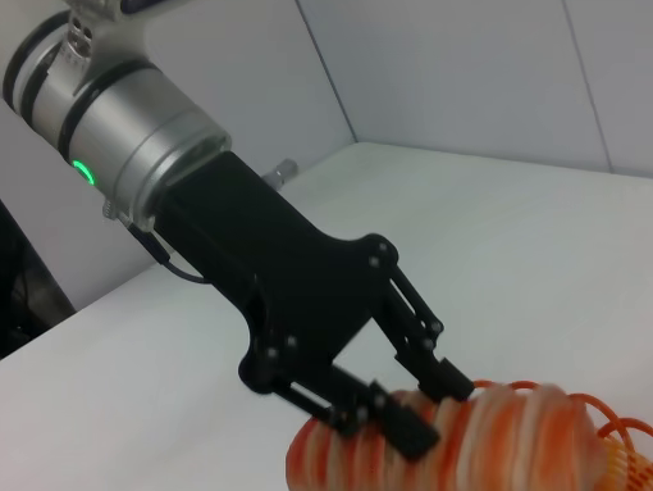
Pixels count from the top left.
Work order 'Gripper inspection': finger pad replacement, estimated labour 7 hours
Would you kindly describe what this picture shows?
A silver and black robotic gripper is holding an orange and white striped object above a plain white surface, with pale walls behind it.

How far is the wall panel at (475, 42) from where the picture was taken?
70.5 cm.

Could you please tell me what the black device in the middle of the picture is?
It is a two-fingered robotic gripper.

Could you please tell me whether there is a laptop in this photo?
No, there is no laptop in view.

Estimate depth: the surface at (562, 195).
64.4 cm.

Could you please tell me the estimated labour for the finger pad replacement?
7 hours

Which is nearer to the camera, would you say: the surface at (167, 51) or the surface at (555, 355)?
The surface at (555, 355).

